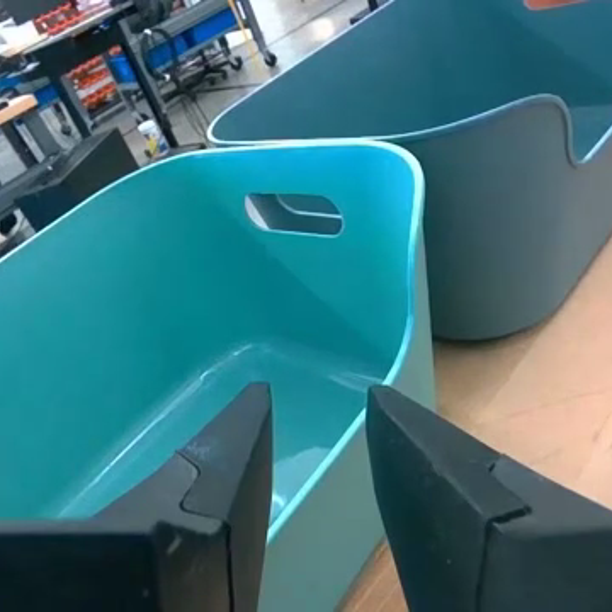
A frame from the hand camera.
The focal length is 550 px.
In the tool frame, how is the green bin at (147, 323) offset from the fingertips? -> Left by 7.8 centimeters, down by 5.4 centimeters, forward by 18.4 centimeters.
